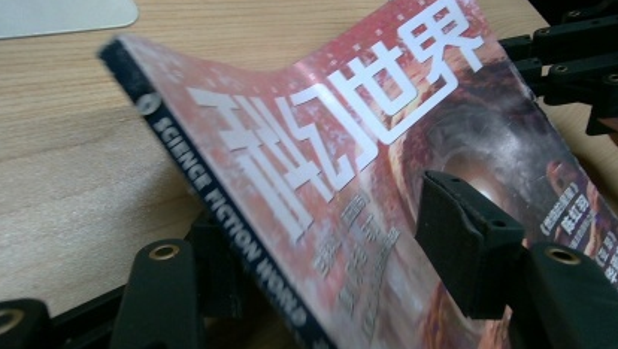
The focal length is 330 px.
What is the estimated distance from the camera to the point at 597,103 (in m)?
0.155

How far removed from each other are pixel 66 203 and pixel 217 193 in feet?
0.166

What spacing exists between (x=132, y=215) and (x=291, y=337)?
0.198ft

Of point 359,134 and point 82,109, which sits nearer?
point 82,109

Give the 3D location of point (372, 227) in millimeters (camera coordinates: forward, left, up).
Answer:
(118, -23, -19)

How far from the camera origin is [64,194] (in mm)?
89

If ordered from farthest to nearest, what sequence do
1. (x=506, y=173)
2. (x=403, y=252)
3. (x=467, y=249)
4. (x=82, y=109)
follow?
(x=506, y=173)
(x=403, y=252)
(x=82, y=109)
(x=467, y=249)

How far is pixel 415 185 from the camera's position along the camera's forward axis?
13.8 cm

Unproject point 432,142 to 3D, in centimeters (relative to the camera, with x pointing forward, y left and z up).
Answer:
(15.0, -5.7, 1.5)

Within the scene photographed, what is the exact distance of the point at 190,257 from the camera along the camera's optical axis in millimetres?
65

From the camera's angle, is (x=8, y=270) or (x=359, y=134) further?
(x=359, y=134)

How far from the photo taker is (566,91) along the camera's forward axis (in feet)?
0.529

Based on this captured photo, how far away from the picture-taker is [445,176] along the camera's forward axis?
3.60 inches

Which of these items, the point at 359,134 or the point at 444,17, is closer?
the point at 359,134

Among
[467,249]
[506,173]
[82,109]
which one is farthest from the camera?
[506,173]

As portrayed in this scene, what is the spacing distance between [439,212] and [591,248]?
0.450 feet

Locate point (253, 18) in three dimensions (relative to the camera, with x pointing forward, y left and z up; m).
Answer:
(0.156, 0.027, 0.076)

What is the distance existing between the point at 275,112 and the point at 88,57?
6.6 cm

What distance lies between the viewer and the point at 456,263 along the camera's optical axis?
3.01 inches

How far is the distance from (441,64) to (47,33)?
0.162 metres

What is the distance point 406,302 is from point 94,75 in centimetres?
13.1

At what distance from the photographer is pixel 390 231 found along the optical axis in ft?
0.399

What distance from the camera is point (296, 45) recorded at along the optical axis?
0.162 metres
